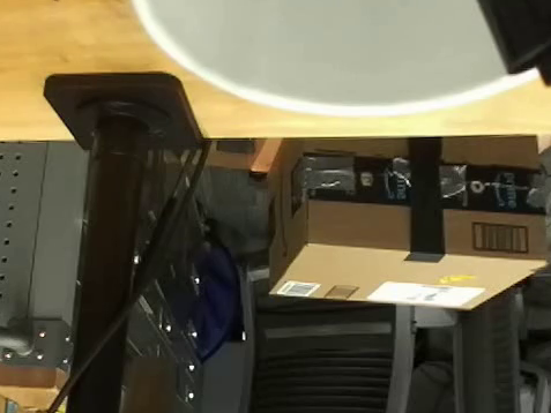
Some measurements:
more distant of pixel column 62, row 137 / pixel column 320, row 16 = pixel column 62, row 137
foreground pick, pixel column 157, row 384 vs pixel column 188, row 53 = pixel column 157, row 384
further back: pixel column 401, row 343 or pixel column 207, row 115 = pixel column 401, row 343
pixel column 372, row 92 observed depth = 0.19 m
point-to-point distance pixel column 401, row 343–pixel column 320, row 16 = 2.02 m
